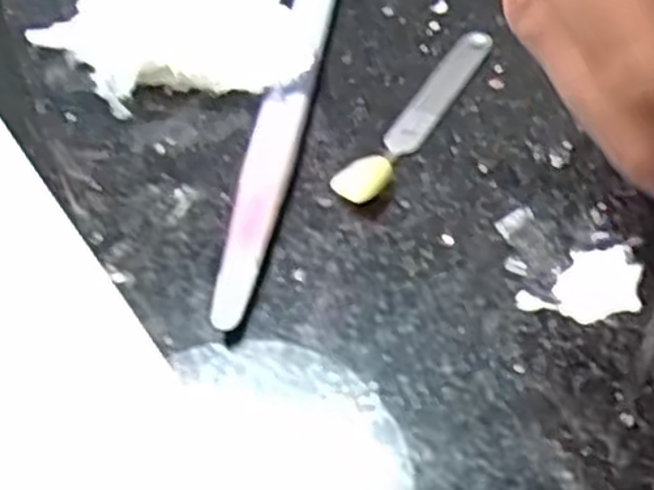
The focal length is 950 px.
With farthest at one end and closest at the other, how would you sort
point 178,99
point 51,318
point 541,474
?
point 178,99 > point 51,318 > point 541,474

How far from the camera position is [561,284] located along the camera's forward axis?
0.162 metres

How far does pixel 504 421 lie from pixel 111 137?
0.350 ft

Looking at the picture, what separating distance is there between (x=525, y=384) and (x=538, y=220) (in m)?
0.035

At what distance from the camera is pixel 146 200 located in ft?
0.630

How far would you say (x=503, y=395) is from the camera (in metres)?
0.151

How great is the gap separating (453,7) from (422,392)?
0.102 meters

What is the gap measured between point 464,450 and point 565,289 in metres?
0.035

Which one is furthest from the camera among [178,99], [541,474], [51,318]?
[178,99]

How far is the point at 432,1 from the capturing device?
0.218 meters

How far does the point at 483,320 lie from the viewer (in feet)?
0.526

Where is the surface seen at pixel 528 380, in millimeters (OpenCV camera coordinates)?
(32, 22, 151)

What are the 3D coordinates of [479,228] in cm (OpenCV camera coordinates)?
(2.8, -0.3, 17.3)

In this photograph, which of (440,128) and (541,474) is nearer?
(541,474)

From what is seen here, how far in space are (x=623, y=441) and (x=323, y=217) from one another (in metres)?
0.069

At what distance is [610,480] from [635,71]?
0.062 metres

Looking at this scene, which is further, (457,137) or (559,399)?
(457,137)

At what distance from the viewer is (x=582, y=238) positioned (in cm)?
16.8

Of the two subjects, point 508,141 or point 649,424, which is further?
point 508,141

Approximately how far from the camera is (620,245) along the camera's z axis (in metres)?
0.165

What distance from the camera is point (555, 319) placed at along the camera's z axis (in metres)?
0.158

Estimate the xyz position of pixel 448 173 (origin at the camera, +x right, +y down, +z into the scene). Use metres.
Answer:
(0.024, -0.014, 0.183)

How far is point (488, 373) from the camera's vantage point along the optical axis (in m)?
0.154
